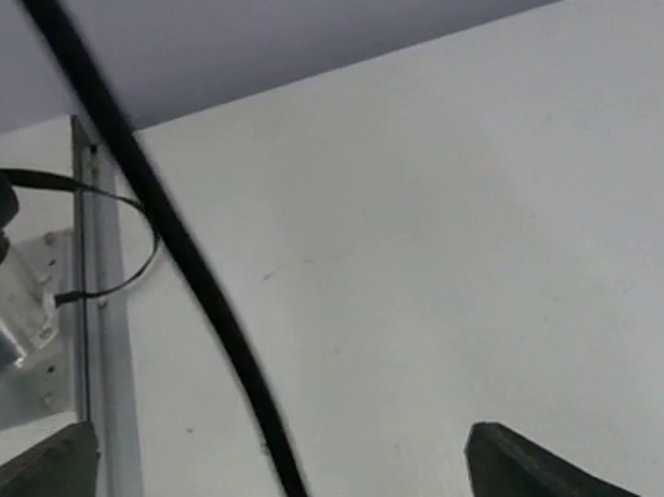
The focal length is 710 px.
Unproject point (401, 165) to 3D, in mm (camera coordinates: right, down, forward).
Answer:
(58, -69, 617)

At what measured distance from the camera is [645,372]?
0.439 m

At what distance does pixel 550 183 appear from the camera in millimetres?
573

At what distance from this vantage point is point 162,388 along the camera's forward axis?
0.485 m

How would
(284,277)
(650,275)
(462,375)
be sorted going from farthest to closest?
(284,277) > (650,275) > (462,375)

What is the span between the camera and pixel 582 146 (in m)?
0.599

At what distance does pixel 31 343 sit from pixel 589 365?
0.393 metres

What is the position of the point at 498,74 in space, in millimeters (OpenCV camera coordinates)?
(154, -161, 690)

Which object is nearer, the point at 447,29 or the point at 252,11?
the point at 252,11

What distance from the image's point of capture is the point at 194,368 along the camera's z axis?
0.493 meters

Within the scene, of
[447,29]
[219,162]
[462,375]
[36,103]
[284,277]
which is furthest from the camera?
[447,29]

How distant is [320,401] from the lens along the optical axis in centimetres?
45.8

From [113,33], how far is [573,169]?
0.449m

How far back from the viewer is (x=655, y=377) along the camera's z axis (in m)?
0.435

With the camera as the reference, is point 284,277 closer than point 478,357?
No

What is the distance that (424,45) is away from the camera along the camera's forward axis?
749 millimetres

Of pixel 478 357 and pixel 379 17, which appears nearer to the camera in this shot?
pixel 478 357

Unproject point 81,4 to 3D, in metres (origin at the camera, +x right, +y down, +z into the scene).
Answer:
(-0.237, -0.230, 0.679)

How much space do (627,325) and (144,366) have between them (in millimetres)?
332

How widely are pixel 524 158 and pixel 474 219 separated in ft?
0.270

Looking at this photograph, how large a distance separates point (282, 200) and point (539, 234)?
211 millimetres

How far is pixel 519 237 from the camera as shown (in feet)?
1.760

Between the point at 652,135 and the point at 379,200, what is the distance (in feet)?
0.738
